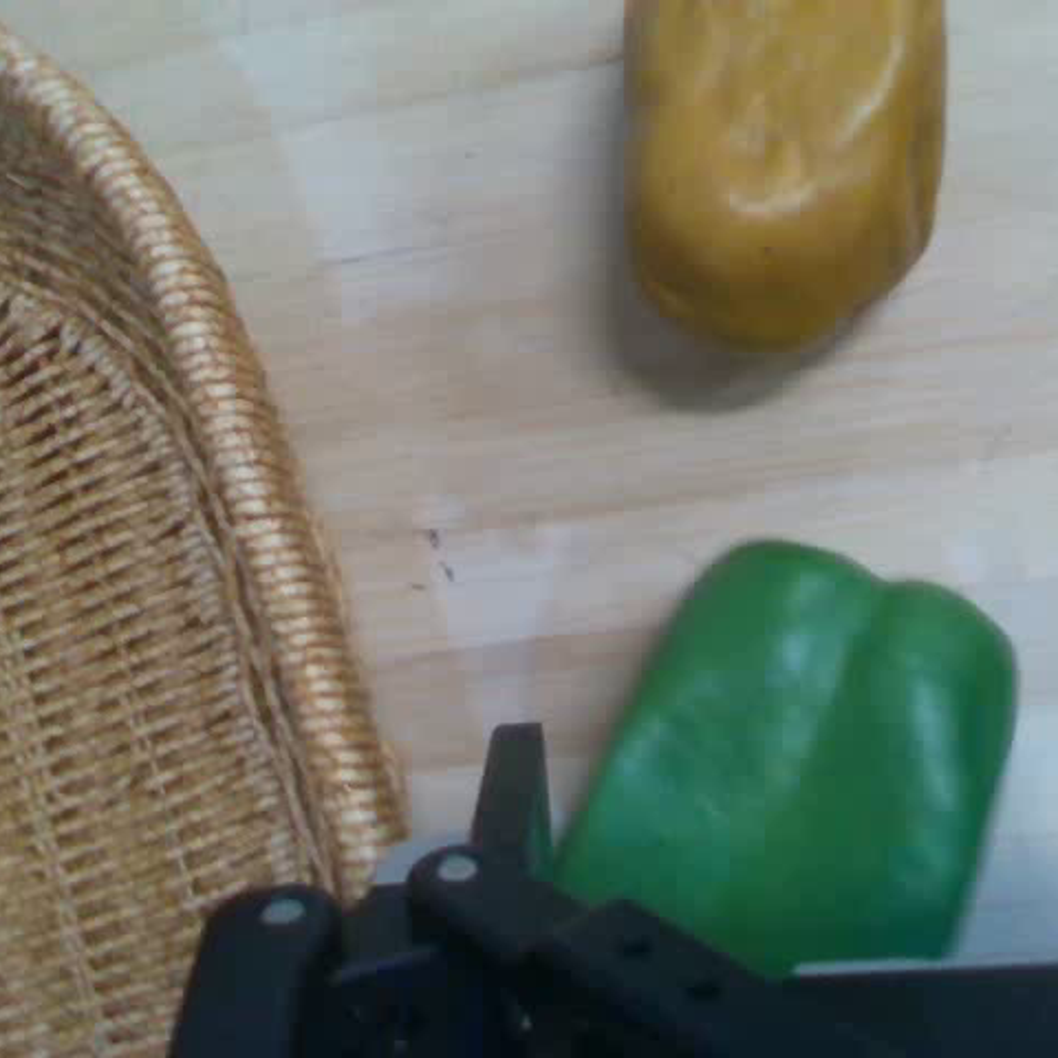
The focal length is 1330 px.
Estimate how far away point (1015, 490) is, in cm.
26.7
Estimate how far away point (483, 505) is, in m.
0.287
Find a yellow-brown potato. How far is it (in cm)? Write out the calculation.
Position in the image: (783, 155)
Edge pixels: (627, 176), (940, 176)
Size in pixels = 940 − 627 = 313 px
True size ≈ 5.7 cm
Distance = focal length × true size / size in pixels = 1330 × 5.7 / 313 = 24.2 cm
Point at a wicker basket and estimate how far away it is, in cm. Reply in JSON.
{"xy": [82, 618], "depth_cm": 29.7}
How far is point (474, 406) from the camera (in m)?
0.288
